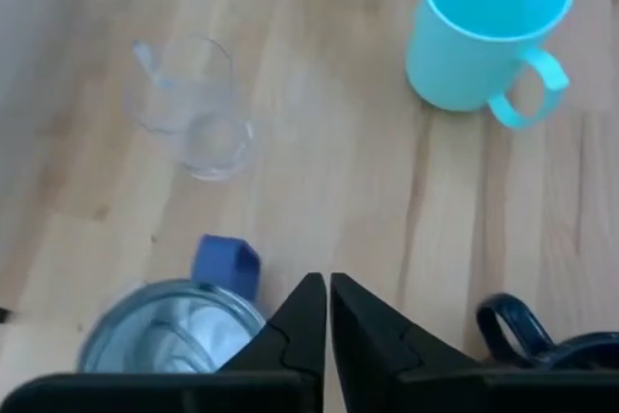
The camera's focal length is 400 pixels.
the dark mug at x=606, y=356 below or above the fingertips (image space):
below
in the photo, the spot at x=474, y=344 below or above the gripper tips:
below
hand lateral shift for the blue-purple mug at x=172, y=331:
7 cm to the left
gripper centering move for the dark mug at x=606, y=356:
14 cm to the right; 7 cm down
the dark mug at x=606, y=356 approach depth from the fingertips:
6 cm
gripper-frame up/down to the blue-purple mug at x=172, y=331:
6 cm down
